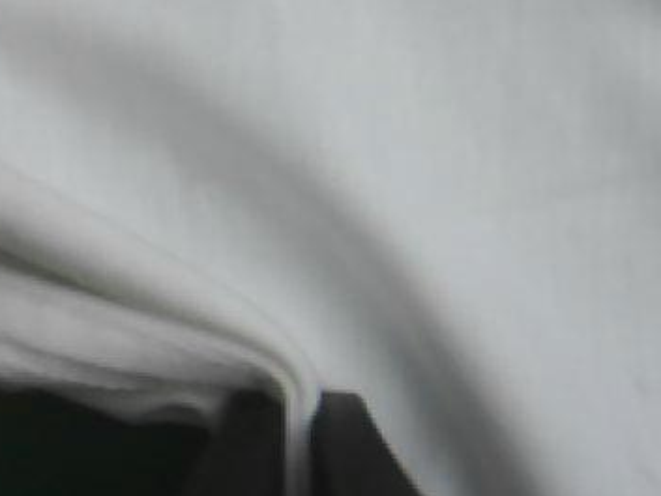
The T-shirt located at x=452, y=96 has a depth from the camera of 124 millimeters.
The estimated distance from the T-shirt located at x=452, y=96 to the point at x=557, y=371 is 39 millimeters.
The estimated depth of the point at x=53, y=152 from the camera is 111 millimeters.
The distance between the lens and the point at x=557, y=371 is 122 millimeters.
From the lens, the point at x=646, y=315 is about 128 millimeters away.
